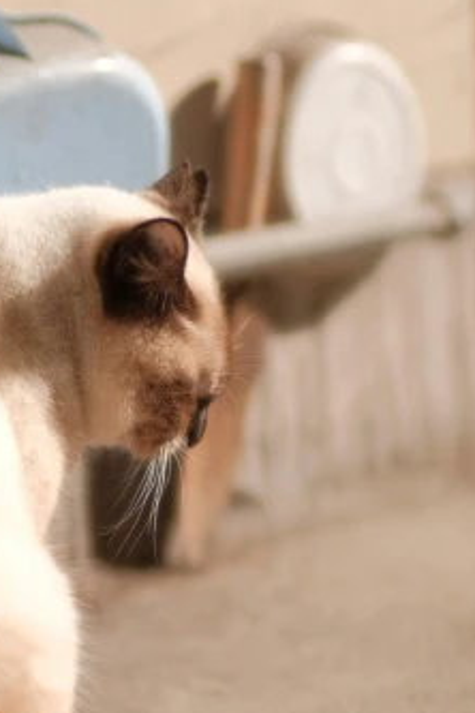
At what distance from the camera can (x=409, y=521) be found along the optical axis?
342 cm

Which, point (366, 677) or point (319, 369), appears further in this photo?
point (319, 369)

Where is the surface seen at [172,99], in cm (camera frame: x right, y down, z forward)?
(-11, -43, 311)

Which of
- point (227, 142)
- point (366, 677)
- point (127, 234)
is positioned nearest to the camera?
point (127, 234)

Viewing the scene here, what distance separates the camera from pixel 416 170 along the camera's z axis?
3.32m

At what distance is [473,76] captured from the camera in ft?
11.7

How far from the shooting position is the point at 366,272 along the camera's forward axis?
135 inches

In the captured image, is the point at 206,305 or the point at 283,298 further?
the point at 283,298

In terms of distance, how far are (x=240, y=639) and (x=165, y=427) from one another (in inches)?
33.0

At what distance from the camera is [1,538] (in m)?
1.79

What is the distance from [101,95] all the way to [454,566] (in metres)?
1.02

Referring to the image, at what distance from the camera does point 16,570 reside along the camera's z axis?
1780 mm

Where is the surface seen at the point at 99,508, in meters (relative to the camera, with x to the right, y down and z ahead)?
(-0.23, 0.25, 3.12)

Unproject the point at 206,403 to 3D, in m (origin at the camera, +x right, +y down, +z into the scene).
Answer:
(-0.04, 0.05, 2.13)

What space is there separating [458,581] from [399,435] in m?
0.51

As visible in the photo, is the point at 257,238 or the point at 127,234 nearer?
the point at 127,234

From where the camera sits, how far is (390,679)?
2657 mm

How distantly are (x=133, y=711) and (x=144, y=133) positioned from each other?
0.85m

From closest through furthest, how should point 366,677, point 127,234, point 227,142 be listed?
point 127,234
point 366,677
point 227,142

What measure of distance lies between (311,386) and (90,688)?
3.07ft

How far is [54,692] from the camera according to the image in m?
1.76

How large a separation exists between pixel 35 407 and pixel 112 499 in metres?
1.17

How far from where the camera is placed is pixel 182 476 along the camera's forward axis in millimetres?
3151
